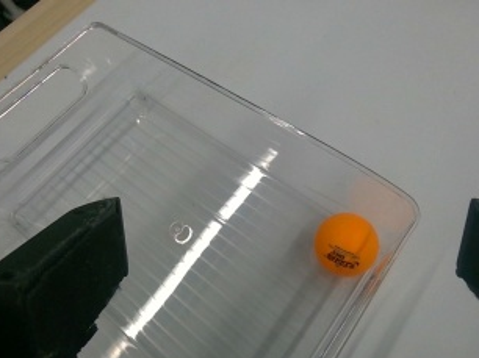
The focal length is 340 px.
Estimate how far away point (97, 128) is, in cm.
30.4
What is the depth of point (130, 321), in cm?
23.5
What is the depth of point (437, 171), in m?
0.261
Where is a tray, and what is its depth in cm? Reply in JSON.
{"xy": [115, 125], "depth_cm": 30.3}
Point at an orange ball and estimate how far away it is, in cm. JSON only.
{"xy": [345, 238], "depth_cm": 19.9}
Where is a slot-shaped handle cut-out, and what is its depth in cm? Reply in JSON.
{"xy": [25, 121], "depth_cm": 31.6}
